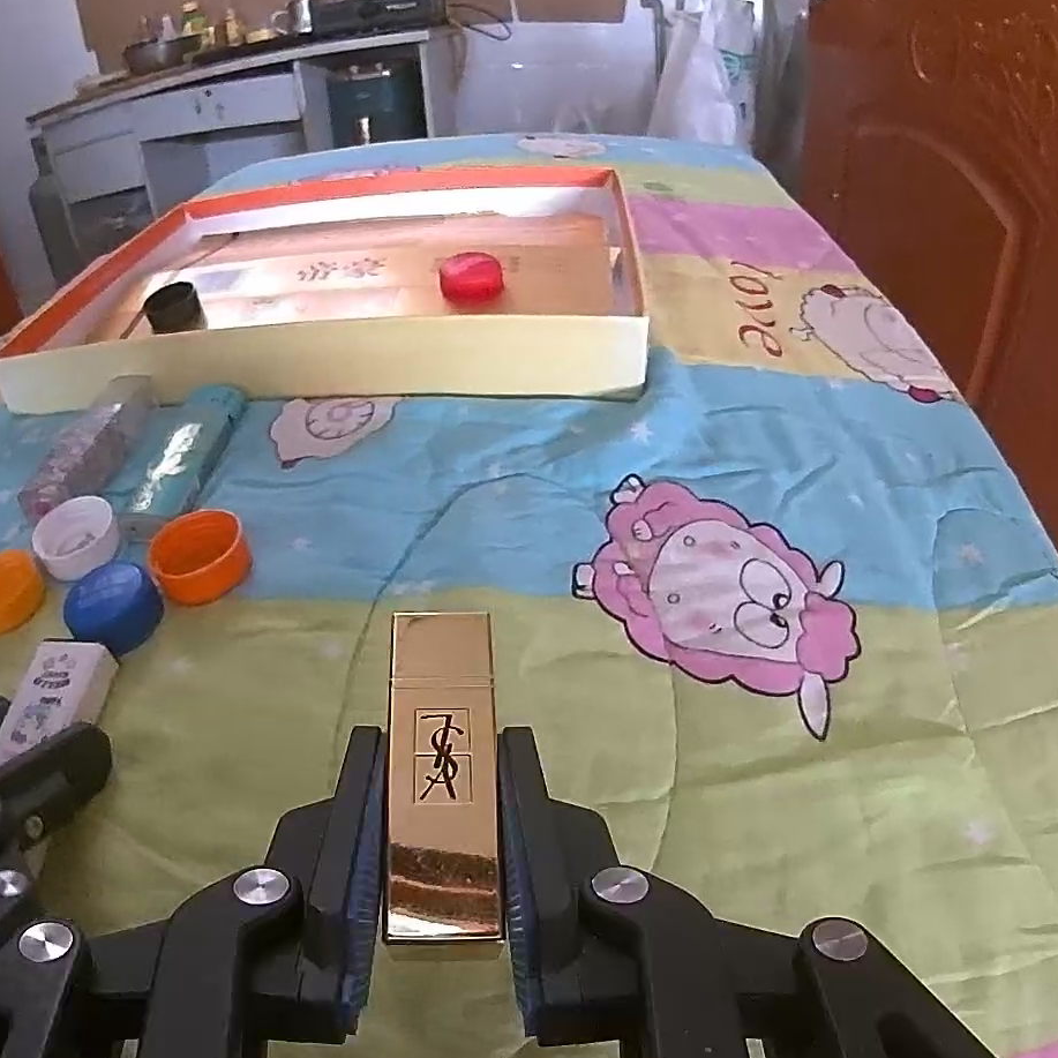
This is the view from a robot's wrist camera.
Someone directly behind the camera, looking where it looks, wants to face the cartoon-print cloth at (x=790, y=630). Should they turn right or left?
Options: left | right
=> right
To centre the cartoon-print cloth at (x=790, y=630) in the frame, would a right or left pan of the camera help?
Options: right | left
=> right
